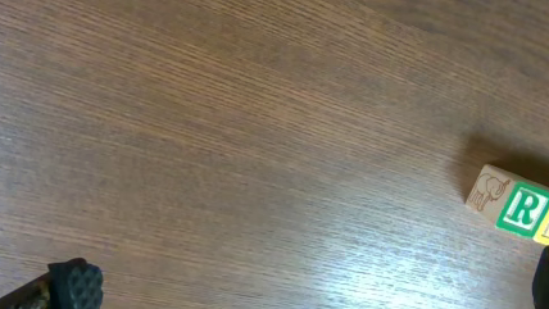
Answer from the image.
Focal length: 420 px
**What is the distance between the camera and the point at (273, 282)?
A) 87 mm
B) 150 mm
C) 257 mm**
C) 257 mm

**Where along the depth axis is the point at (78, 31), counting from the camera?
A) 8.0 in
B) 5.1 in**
A) 8.0 in

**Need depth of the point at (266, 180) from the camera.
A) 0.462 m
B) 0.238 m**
B) 0.238 m

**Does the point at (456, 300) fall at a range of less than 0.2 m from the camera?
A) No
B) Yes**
A) No

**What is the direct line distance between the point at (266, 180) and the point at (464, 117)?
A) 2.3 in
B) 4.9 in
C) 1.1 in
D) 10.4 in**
B) 4.9 in

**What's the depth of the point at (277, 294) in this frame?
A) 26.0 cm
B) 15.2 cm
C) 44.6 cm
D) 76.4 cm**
A) 26.0 cm

